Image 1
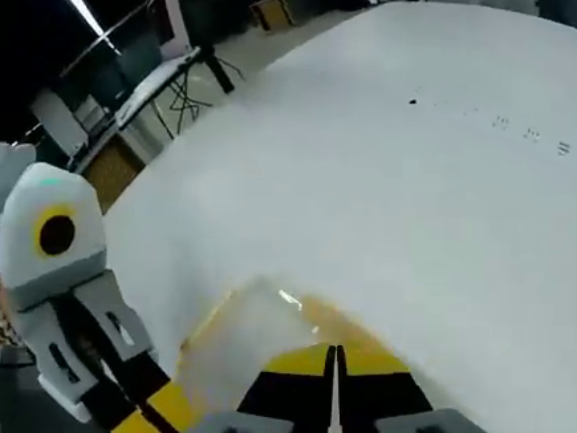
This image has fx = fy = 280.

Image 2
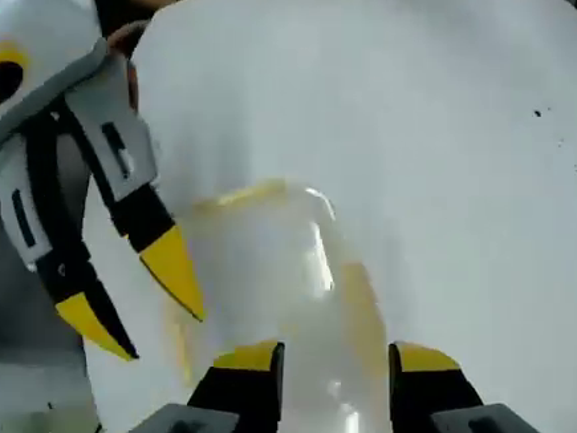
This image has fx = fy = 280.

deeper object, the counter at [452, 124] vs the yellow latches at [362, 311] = counter
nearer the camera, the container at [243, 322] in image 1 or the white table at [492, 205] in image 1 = white table
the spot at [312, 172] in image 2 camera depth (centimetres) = 25
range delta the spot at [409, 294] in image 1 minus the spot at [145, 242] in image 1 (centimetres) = -23
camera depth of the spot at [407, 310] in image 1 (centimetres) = 19
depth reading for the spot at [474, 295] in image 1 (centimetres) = 17
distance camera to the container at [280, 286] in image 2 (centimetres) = 22
